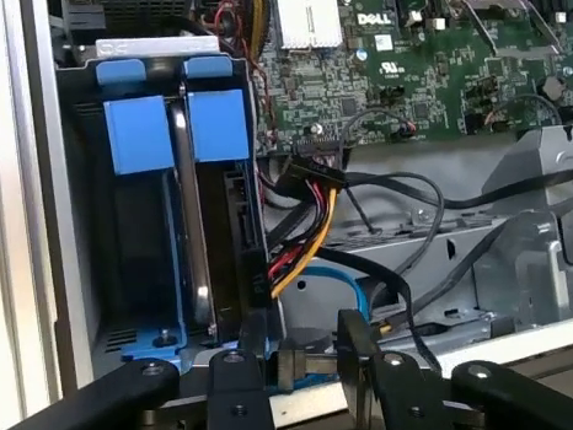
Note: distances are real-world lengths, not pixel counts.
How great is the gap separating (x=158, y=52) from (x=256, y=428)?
13.6cm

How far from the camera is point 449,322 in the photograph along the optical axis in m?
0.261

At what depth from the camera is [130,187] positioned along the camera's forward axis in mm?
313

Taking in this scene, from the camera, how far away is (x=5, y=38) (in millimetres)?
298

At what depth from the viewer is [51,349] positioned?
1.005ft

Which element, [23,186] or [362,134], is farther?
[362,134]

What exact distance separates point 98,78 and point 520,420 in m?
0.154

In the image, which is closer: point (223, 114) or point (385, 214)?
point (223, 114)

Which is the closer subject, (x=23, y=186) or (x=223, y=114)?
(x=223, y=114)

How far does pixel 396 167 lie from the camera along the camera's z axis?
0.370 m

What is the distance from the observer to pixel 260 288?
18.3cm

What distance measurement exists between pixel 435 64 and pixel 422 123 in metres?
0.048

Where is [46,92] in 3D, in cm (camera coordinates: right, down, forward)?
(-7.7, -3.9, 15.1)

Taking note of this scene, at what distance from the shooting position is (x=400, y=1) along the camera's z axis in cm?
35.4

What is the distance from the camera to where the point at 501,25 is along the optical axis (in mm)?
390

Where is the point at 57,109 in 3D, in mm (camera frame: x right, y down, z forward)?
(-74, -34, 152)

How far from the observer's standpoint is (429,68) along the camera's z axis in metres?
0.368

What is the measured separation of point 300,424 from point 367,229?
0.657 feet

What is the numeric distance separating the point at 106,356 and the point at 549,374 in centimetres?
18.5

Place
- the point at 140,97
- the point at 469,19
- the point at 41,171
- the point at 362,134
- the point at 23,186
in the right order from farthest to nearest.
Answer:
1. the point at 469,19
2. the point at 362,134
3. the point at 23,186
4. the point at 140,97
5. the point at 41,171

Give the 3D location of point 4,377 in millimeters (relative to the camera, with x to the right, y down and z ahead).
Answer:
(-177, 102, 300)

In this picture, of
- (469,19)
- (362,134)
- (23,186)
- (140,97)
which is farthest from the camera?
(469,19)

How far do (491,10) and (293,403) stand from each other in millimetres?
355
